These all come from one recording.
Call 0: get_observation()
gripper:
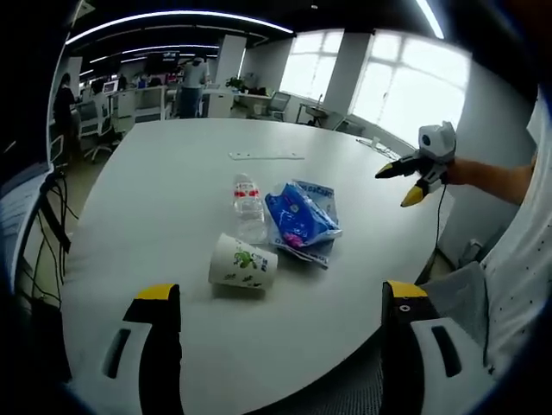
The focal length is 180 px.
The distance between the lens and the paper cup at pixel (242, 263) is 21.1 cm.
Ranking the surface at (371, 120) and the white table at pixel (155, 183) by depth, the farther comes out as the surface at (371, 120).
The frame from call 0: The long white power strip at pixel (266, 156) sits 62.5 cm from the camera.
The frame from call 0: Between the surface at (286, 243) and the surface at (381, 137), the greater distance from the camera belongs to the surface at (381, 137).
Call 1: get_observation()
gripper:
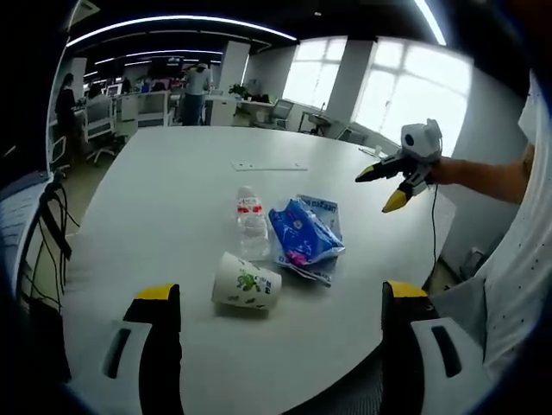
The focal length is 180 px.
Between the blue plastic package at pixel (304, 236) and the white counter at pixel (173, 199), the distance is 30.8 cm.
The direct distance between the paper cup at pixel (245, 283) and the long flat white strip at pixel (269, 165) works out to 50.3 cm.
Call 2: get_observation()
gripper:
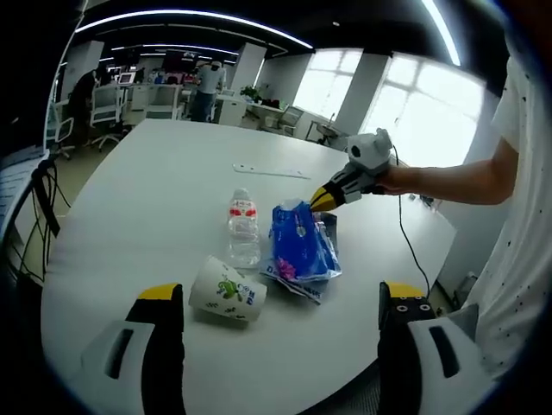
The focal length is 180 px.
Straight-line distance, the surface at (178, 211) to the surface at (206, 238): 9.2 cm.
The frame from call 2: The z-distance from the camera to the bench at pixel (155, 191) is 34.0 cm.
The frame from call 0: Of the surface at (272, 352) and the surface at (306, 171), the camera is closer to the surface at (272, 352).
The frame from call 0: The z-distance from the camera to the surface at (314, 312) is 23.1 cm.
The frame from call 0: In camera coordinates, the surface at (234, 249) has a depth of 21.8 cm.
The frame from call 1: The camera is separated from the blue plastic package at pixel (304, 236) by 31.2 cm.
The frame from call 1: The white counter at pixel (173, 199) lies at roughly 37.4 cm from the camera.
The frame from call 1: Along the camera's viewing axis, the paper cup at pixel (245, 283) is 20.4 cm out.
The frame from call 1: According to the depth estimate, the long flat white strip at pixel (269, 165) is 64.7 cm from the camera.
